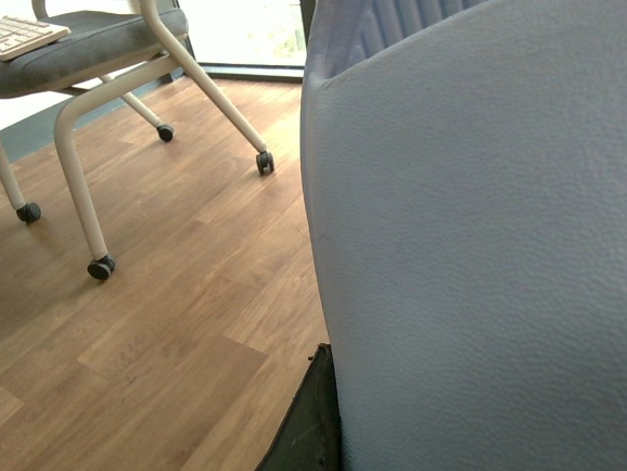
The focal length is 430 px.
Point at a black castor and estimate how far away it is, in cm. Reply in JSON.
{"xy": [100, 268], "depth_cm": 95.0}
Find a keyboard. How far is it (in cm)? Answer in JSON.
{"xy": [8, 37], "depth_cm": 79.4}
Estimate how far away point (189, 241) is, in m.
1.032
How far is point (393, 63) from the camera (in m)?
0.066
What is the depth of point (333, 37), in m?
0.081
